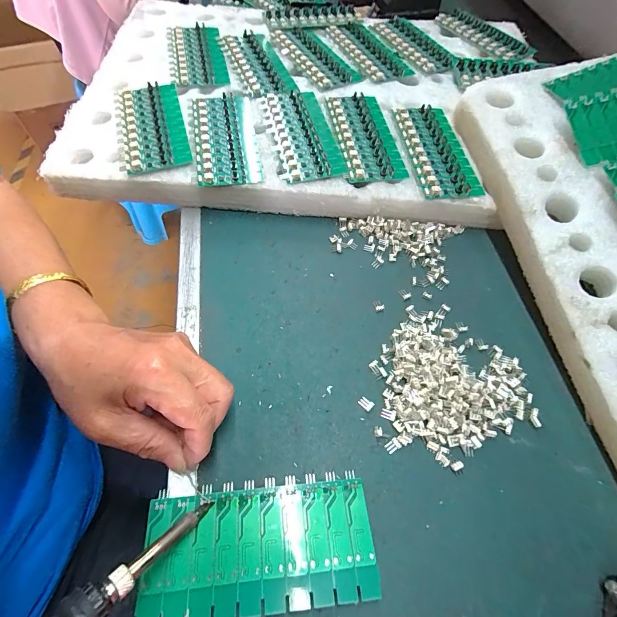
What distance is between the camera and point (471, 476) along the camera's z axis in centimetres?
25.0

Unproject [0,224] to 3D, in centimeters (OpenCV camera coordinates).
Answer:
(-24.0, -6.6, 25.6)

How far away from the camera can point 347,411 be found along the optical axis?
26.5 centimetres

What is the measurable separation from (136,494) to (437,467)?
0.289 meters

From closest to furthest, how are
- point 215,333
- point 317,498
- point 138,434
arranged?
point 138,434, point 317,498, point 215,333

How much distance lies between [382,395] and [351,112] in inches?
12.31

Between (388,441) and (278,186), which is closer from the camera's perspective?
(388,441)

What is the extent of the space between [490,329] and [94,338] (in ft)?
1.012

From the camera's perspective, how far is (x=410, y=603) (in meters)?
0.215

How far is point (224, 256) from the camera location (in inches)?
12.78

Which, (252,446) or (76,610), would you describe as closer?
(76,610)

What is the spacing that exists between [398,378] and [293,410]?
8.7 centimetres

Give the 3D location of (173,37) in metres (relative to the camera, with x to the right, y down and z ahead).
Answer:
(-0.177, -0.356, 0.429)

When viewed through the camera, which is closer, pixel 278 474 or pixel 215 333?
pixel 278 474

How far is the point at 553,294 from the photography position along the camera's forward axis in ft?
0.938

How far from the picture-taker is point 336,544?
0.712 feet

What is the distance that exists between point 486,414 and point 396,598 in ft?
0.450

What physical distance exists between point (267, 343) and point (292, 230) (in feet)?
0.415

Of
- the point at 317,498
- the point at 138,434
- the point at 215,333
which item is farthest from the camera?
the point at 215,333

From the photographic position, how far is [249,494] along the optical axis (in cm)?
22.9

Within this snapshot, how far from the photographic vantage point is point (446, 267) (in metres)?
0.333

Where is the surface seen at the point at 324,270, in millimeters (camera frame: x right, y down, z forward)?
(15, -36, 324)

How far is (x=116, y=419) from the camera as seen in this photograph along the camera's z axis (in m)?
0.202
